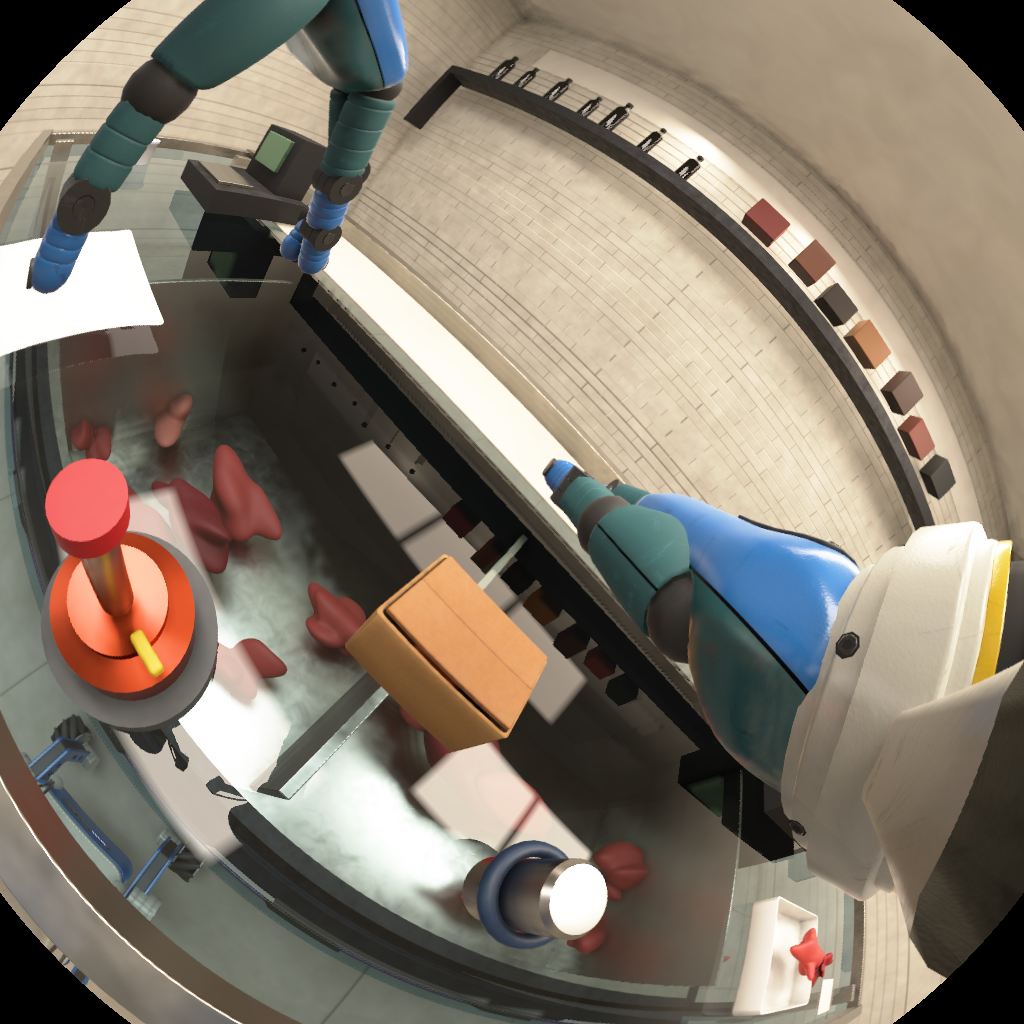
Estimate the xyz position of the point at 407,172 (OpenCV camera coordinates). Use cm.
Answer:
(-90.0, -292.4, 231.4)

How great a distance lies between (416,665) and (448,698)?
1.39 inches

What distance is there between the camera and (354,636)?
28.7 centimetres

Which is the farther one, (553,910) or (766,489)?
(766,489)

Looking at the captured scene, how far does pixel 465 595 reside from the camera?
318mm

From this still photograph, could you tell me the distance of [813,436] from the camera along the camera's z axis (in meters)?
1.977

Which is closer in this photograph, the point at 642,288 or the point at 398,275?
the point at 398,275

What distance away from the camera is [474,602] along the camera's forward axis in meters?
0.320

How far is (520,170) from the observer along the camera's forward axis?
204.5 centimetres

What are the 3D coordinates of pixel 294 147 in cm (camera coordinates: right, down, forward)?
(-57.0, -95.6, 56.2)

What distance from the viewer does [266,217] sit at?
648 millimetres

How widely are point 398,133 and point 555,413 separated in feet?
11.446

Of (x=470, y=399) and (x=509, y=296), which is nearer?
(x=470, y=399)

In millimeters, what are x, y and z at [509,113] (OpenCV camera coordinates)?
(-20, -3109, 1842)

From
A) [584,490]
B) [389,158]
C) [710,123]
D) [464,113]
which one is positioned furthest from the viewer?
[389,158]

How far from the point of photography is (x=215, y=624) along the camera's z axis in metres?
0.215

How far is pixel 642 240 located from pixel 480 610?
2.649 metres

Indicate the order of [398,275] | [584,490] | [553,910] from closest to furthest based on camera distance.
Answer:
[584,490] → [553,910] → [398,275]

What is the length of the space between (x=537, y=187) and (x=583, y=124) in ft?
2.128

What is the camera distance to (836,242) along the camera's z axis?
4.641 feet

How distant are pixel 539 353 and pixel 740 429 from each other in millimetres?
1475

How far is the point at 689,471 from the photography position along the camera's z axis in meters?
2.427

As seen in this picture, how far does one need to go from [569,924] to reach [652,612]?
0.876 ft
